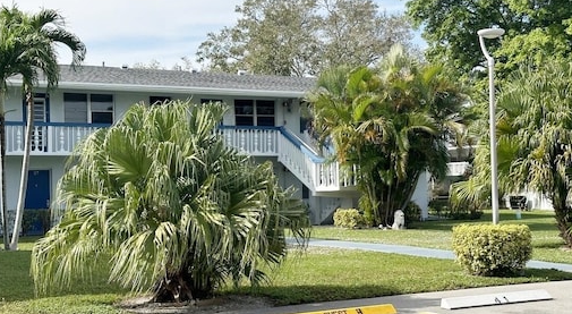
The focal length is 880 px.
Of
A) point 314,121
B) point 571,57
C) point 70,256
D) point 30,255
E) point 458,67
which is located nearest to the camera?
point 70,256

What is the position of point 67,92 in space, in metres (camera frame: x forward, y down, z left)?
(28.90, -2.14, 7.23)

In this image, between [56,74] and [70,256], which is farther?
[56,74]

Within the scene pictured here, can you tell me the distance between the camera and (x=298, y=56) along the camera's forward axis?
55.9m

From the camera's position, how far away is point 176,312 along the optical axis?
11476mm

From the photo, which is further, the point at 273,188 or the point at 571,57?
the point at 571,57

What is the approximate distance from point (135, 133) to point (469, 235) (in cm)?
620

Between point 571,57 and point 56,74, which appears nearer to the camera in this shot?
point 56,74

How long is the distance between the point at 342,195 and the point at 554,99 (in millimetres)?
12364

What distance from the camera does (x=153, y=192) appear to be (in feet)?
36.5

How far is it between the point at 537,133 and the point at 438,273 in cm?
508

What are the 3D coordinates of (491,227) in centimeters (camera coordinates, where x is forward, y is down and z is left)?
(1479, 117, -341)

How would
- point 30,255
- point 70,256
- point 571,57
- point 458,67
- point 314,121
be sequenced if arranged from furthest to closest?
point 458,67 > point 571,57 > point 314,121 > point 30,255 > point 70,256

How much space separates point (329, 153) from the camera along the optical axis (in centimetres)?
2924

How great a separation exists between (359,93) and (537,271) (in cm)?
1206

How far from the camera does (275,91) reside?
104ft

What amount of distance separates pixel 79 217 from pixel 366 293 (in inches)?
171

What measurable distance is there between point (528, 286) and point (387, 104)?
1310 cm

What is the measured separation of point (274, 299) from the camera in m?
12.4

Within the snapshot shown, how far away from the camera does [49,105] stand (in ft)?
94.1

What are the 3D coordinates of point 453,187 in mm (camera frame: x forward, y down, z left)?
(20618, 711, -3895)

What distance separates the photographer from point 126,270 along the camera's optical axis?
1103 cm

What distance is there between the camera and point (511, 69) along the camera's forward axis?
38.4 m
